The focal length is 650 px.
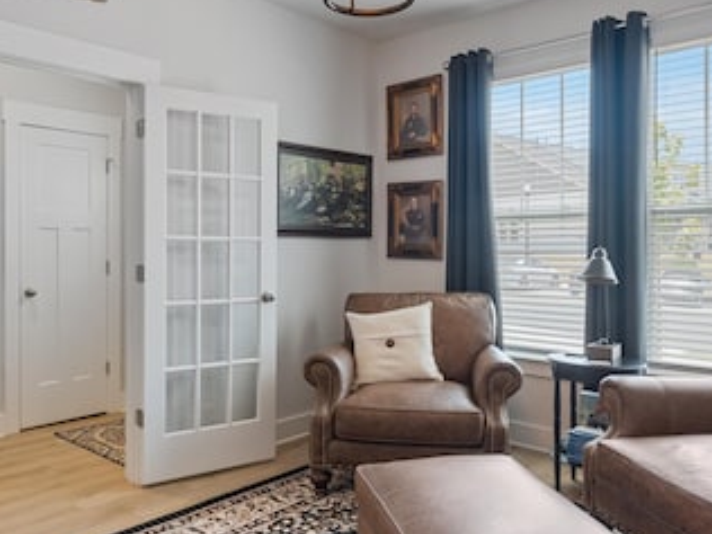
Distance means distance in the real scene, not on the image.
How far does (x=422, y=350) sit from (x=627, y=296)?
43.0 inches

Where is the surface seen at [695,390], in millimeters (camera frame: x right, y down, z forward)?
(1383, 504, 2710)

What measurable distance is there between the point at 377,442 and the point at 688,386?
1.36 metres

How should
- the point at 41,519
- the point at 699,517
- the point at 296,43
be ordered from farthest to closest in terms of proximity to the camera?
1. the point at 296,43
2. the point at 41,519
3. the point at 699,517

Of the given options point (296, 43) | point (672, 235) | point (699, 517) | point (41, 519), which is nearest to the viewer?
point (699, 517)

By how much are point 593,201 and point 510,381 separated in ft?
3.61

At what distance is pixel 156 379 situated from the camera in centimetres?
328

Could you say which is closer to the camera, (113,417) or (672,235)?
(672,235)

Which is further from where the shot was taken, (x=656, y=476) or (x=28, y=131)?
(x=28, y=131)

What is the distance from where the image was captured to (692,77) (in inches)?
129

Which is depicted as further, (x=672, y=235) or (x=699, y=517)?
(x=672, y=235)

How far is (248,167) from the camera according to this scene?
144 inches

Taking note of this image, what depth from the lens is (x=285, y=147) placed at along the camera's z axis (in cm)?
399

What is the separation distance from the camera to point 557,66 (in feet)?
12.2

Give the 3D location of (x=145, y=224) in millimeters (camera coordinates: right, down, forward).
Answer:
(-1058, -217, 3225)

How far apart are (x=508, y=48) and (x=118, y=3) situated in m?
2.23

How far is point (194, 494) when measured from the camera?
318cm

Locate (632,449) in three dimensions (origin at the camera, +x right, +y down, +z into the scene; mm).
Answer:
(1012, 668, 2437)

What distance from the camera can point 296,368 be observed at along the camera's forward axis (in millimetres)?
4152

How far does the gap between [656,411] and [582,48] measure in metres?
2.05

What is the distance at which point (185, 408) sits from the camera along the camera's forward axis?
3.42 m

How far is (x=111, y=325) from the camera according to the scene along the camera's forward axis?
4.81 meters

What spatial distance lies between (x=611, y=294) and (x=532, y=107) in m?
1.23
